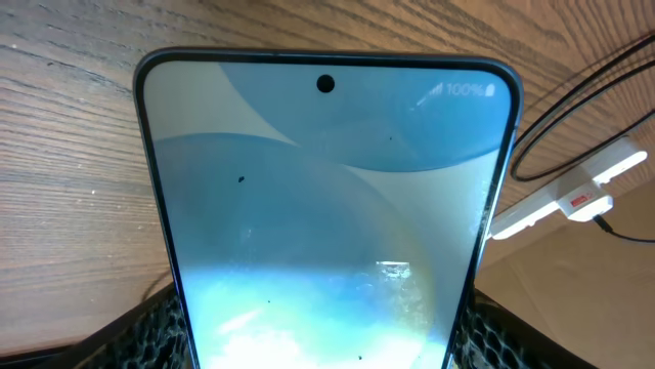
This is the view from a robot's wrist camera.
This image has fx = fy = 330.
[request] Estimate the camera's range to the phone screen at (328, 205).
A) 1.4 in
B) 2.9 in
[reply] B
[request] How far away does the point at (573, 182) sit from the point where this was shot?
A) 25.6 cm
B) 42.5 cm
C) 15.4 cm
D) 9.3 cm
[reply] B
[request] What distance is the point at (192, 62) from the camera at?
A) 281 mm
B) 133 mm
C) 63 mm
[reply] C
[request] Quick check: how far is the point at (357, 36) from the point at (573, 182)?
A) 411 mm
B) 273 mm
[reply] A
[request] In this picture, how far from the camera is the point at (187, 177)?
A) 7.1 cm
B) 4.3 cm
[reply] A
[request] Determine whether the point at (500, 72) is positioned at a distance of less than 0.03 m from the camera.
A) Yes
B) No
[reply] B
